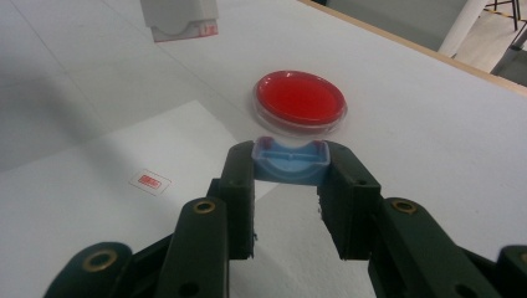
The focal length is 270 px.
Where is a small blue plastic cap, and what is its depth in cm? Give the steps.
Pixel: (293, 165)
Edges: (252, 158), (329, 164)
Apparent span = √((329 - 252)² + (164 - 158)²) = 77 px
Physical span ≈ 2.3 cm
Distance from the camera = focal length · physical span / apparent span = 270 · 2.3 / 77 = 8.1 cm
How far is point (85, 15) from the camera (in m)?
0.315
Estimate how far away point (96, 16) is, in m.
0.316
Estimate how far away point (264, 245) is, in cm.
14.3
